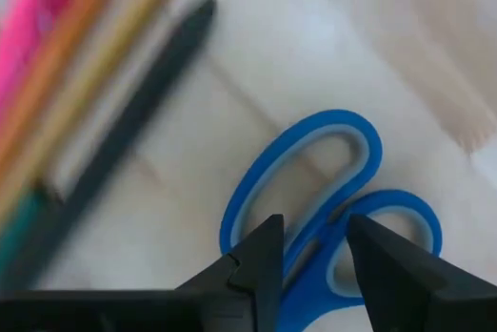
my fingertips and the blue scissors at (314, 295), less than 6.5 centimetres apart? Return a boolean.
True
